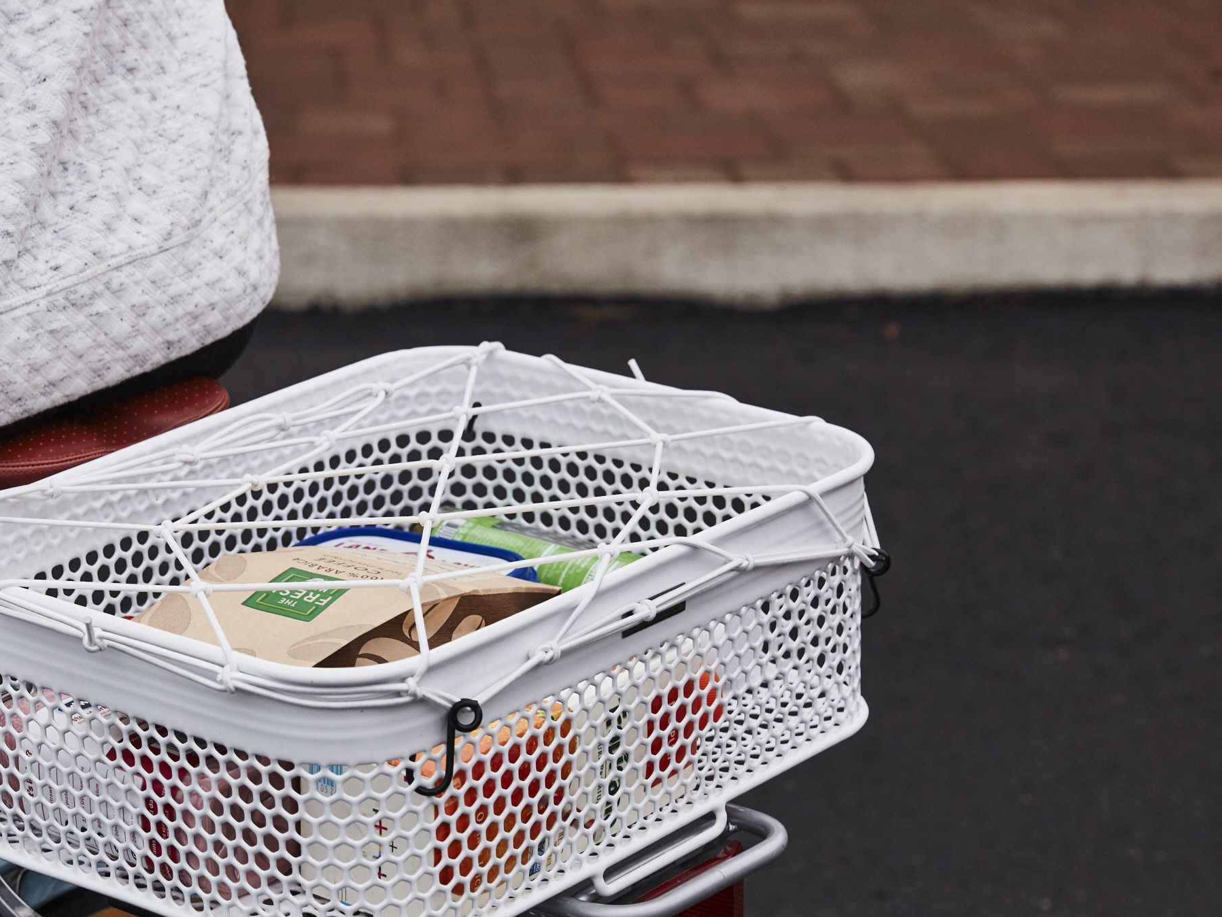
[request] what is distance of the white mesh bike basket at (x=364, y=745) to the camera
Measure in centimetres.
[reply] 119.4 centimetres.
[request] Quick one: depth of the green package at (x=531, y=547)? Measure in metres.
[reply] Maybe 1.391 metres.
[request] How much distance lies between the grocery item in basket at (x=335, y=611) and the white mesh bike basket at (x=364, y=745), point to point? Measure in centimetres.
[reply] Straight line: 12.4 centimetres.
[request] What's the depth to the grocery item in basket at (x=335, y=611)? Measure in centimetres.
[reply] Looks like 130.7 centimetres.
